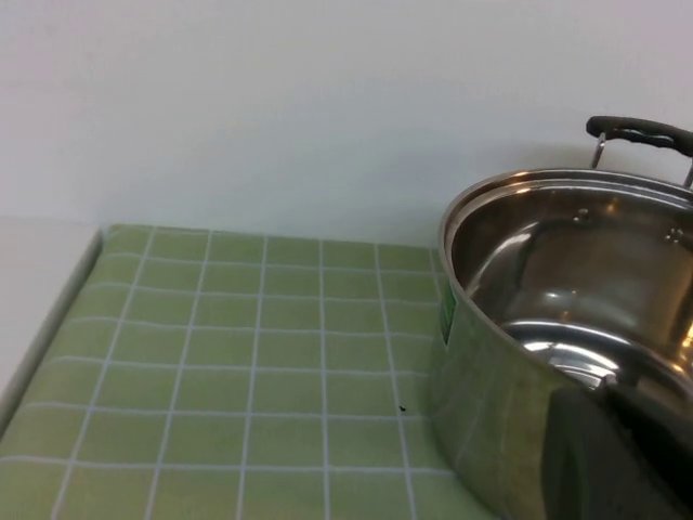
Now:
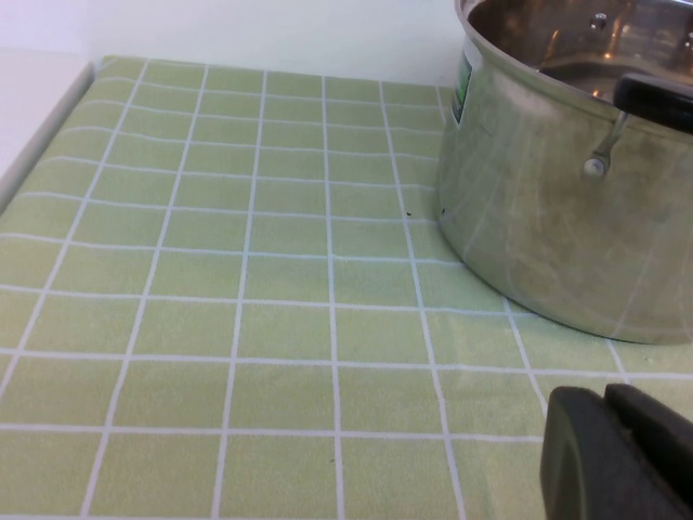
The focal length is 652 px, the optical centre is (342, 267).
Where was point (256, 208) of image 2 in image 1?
[254, 408]
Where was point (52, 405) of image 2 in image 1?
out of view
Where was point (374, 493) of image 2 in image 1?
out of view
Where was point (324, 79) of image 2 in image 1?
[322, 243]
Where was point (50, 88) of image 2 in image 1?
[59, 270]
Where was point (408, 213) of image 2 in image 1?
[403, 409]
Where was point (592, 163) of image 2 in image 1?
hidden
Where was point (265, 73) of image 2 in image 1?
[266, 238]
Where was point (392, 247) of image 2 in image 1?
[387, 452]
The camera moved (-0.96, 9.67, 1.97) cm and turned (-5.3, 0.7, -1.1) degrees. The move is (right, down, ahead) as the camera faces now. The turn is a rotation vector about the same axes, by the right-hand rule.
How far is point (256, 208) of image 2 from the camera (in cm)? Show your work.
Same point in image 1: (254, 408)
Lens distortion: small
Without the rotation = (254, 408) rotated by (5.3, -0.7, 1.1) degrees = (245, 344)
Disparity in y = 344 - 208 = 136 px
Pixels from centre = 344 - 267 = 77 px
Depth = (focal length * move down - pixels from centre * move ahead) / disparity = (652 * 9.67 - 77 * 1.97) / 136 = (6304.84 - 151.69) / 136 = 6153.15 / 136 = 45.2 cm
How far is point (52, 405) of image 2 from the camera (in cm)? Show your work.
Same point in image 1: out of view, so can't triangulate
Depth by eye ≈ 30.9 cm
